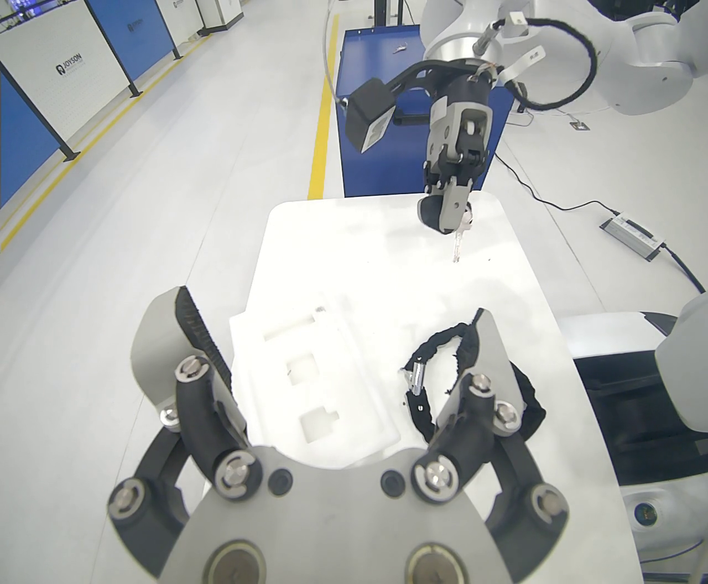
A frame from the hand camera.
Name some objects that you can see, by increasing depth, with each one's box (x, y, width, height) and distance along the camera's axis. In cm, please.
- white foam tray: [230, 295, 170, 173]; 42.4 cm
- blue partition panel: [336, 25, 178, 172]; 71.2 cm

